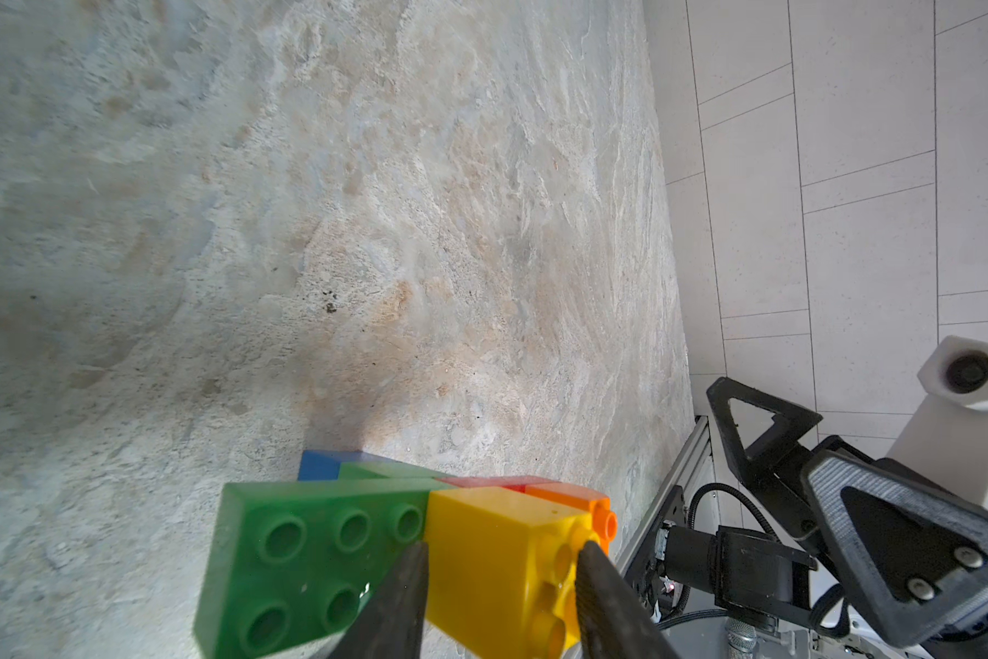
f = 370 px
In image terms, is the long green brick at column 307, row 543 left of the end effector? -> Yes
